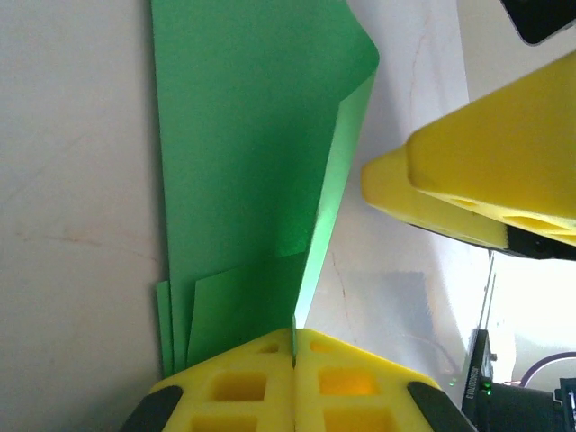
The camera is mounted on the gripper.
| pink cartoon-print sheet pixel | Can't see any pink cartoon-print sheet. |
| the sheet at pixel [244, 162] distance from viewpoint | 9 centimetres. |
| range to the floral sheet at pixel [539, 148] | Not in frame. |
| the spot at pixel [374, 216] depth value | 18 centimetres. |
